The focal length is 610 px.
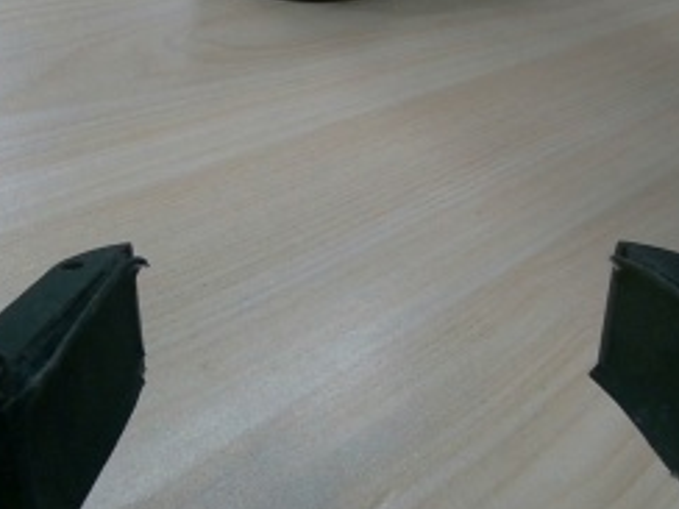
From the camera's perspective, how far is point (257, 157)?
7.73 inches

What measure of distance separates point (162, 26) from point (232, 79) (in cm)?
4.3

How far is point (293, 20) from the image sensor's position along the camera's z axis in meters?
0.260

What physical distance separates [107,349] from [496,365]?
0.108 m

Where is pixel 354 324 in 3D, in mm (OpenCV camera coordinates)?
(4, 18, 160)

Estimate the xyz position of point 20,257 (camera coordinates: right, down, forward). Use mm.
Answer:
(-82, 1, 152)

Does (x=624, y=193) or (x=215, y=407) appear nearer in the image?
(x=215, y=407)

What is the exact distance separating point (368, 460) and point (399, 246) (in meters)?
0.068

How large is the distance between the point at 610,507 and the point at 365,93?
0.528ft

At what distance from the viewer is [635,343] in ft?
0.295

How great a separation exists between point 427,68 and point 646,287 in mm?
189

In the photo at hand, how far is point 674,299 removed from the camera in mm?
82

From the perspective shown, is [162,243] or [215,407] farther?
[162,243]

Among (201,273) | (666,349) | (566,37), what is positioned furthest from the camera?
(566,37)

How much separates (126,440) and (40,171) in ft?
0.293

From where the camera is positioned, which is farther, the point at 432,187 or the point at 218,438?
the point at 432,187

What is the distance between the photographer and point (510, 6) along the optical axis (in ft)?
1.027

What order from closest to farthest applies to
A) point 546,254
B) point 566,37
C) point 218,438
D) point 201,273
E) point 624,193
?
point 218,438
point 201,273
point 546,254
point 624,193
point 566,37

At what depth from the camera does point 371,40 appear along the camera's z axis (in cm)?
26.2

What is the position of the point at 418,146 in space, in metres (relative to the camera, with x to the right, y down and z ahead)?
(0.028, -0.039, 0.217)

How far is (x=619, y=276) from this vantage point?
93 mm

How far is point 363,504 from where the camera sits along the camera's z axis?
0.129m

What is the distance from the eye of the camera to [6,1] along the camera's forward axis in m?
0.229
